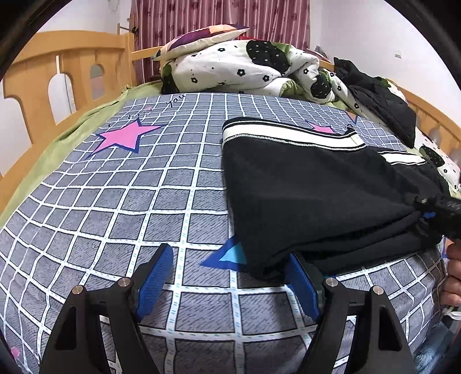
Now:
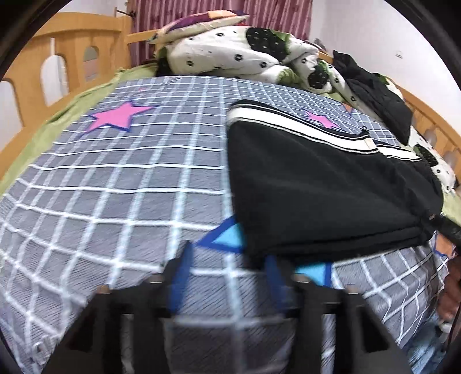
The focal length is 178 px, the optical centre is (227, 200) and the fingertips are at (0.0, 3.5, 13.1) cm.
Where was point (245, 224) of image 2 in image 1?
[244, 240]
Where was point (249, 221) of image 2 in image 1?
[247, 236]
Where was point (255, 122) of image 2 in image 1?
[257, 138]
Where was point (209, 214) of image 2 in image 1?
[214, 235]
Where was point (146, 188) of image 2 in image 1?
[153, 210]
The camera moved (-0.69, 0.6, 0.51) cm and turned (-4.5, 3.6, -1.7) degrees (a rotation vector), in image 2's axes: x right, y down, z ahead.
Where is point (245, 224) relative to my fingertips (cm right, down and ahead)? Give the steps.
In image 1: (244, 240)
Lens distortion: too large to triangulate
Depth ~ 13.8 cm
Right of the camera = (x - centre x) * depth / focal length = (245 - 227) * 13.8 / 178 = 1.4 cm
Down from the camera = (y - centre y) * depth / focal length = (224 - 200) * 13.8 / 178 = 1.9 cm
From the fingertips = (right, down, depth) - fingertips = (1.4, 1.9, 13.8) - (0.0, 3.5, 13.1) = (1.4, -1.6, 0.7) cm
Between the fingers? maybe
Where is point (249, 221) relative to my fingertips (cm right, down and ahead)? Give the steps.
In image 1: (247, 236)
Lens distortion: too large to triangulate
Depth ~ 13.8 cm
Right of the camera = (x - centre x) * depth / focal length = (249 - 227) * 13.8 / 178 = 1.7 cm
Down from the camera = (y - centre y) * depth / focal length = (221 - 200) * 13.8 / 178 = 1.6 cm
From the fingertips = (right, down, depth) - fingertips = (1.7, 1.6, 13.8) - (0.0, 3.5, 13.1) = (1.7, -1.9, 0.7) cm
Between the fingers? maybe
